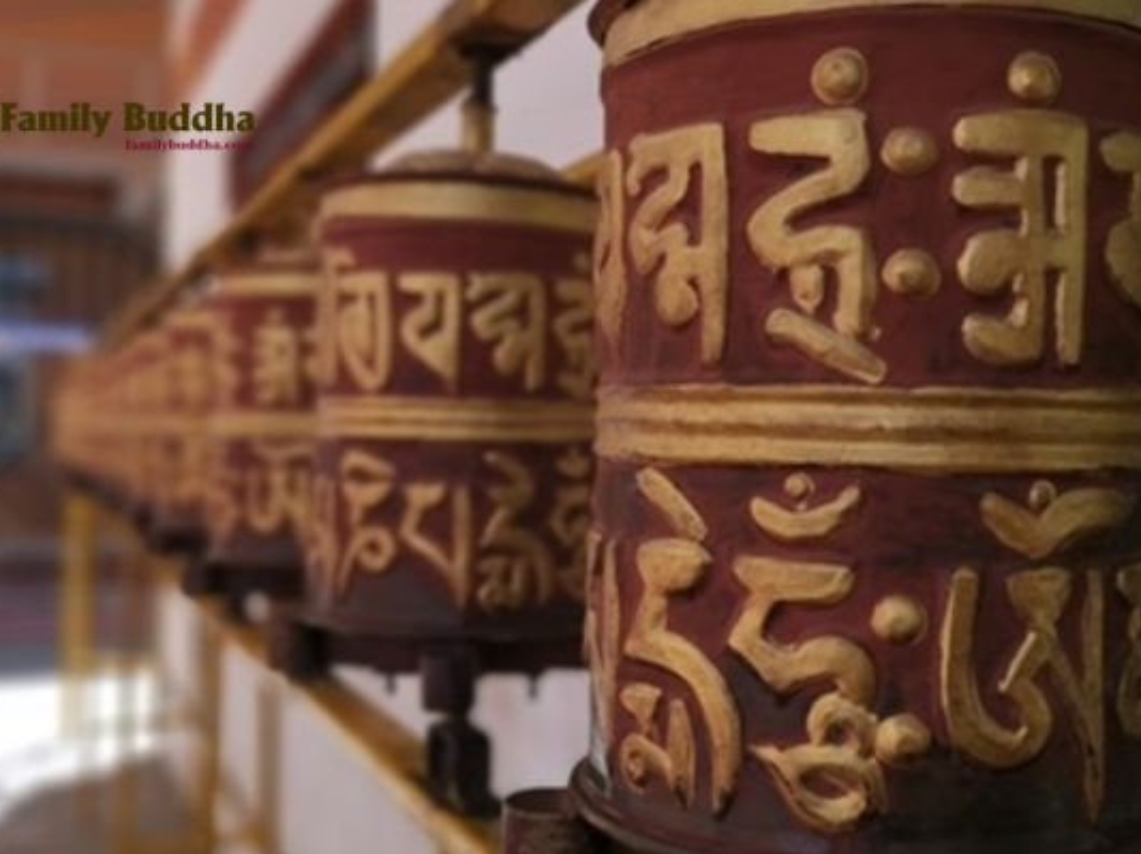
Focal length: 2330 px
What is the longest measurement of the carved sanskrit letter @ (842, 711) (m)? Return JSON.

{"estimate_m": 0.175}

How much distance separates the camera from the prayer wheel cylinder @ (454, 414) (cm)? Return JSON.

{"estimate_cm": 167.0}

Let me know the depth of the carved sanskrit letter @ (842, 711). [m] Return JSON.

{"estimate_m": 1.169}

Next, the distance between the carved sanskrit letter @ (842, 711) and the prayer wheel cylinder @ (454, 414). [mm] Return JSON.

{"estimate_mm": 575}

